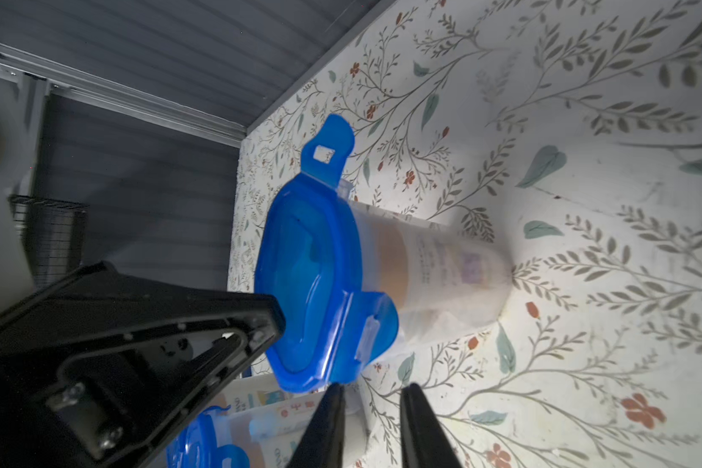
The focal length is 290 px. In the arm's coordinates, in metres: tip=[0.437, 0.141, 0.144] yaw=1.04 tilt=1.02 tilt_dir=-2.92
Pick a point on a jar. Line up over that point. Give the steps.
Jar: pixel (303, 273)
Spot straight below the gripper: (533, 353)
Offset right in the image ≈ -0.033 m
Offset up in the image ≈ 0.041 m
Image right, in the arm's axes = (cos(yaw), sin(yaw)) = (cos(1.04), sin(1.04)) = (0.506, 0.862)
Image up, in the arm's axes = (-sin(yaw), cos(yaw)) = (-0.862, 0.506)
Move = offset right · image right + offset up · image up = -0.033 · (0.506, 0.862) + 0.041 · (-0.862, 0.506) = (-0.052, -0.008) m
New position = tip + move = (0.437, 0.141) + (-0.052, -0.008) = (0.385, 0.133) m
Distance to move = √((-0.052)² + (-0.008)²) = 0.053 m
Lined up before the move (within 0.02 m)? 0.053 ≥ 0.02, so no
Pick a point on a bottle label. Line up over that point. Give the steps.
Bottle label: pixel (448, 265)
Spot straight below the gripper: (533, 353)
Offset right in the image ≈ -0.007 m
Offset up in the image ≈ 0.048 m
Image right, in the arm's axes = (cos(yaw), sin(yaw)) = (cos(1.04), sin(1.04)) = (0.506, 0.862)
Image up, in the arm's axes = (-sin(yaw), cos(yaw)) = (-0.862, 0.506)
Move = offset right · image right + offset up · image up = -0.007 · (0.506, 0.862) + 0.048 · (-0.862, 0.506) = (-0.045, 0.018) m
New position = tip + move = (0.437, 0.141) + (-0.045, 0.018) = (0.392, 0.159) m
Distance to move = √((-0.045)² + 0.018²) = 0.048 m
Lined up before the move (within 0.02 m)? 0.048 ≥ 0.02, so no
